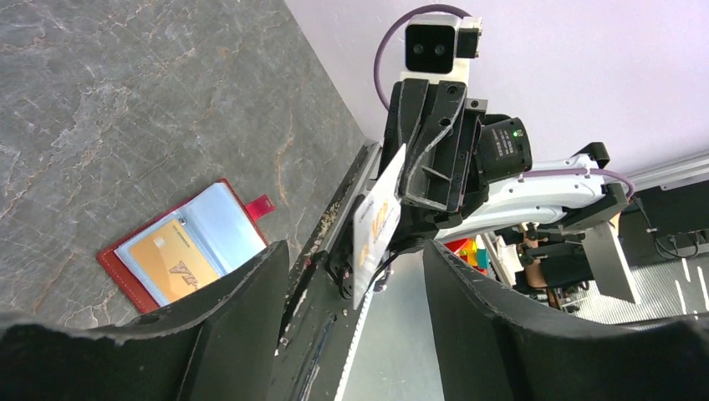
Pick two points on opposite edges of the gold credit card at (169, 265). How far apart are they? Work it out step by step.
Actual span ≈ 4.9 cm
Endpoints: (151, 279), (195, 246)
Span in pixels = √((195 − 151)² + (279 − 246)²) = 55 px
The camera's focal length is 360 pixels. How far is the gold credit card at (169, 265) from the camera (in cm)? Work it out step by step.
Distance from the camera = focal length × actual span ÷ span in pixels = 360 × 4.9 ÷ 55 = 32.1 cm
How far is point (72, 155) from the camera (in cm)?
28.9
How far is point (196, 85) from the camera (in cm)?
42.4
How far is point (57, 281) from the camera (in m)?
0.255
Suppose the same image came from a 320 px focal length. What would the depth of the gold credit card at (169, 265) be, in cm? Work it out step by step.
Distance from the camera = focal length × actual span ÷ span in pixels = 320 × 4.9 ÷ 55 = 28.5 cm
